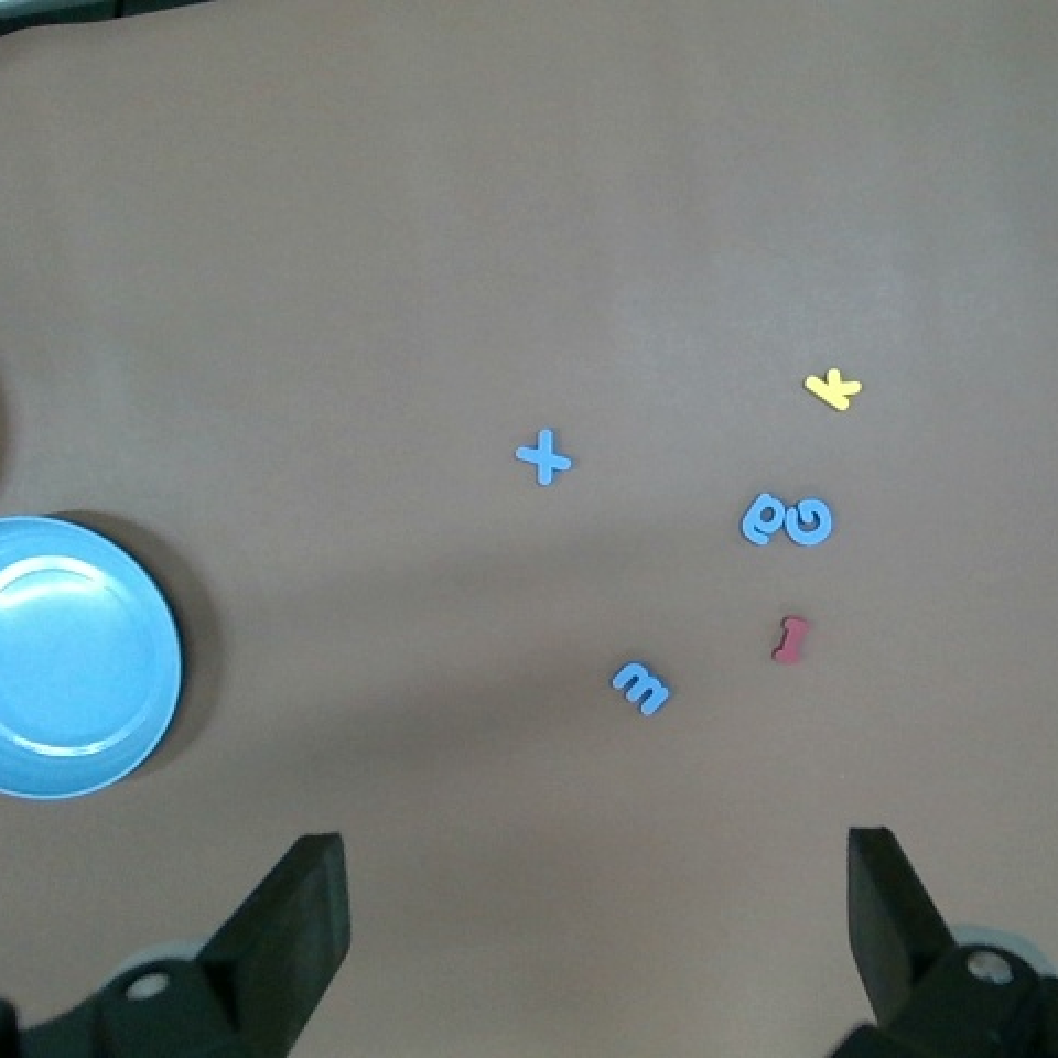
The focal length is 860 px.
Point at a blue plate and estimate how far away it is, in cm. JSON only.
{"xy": [60, 629], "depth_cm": 59.1}
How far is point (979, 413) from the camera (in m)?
0.581
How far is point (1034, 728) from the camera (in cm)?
60.6
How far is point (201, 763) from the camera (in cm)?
61.3
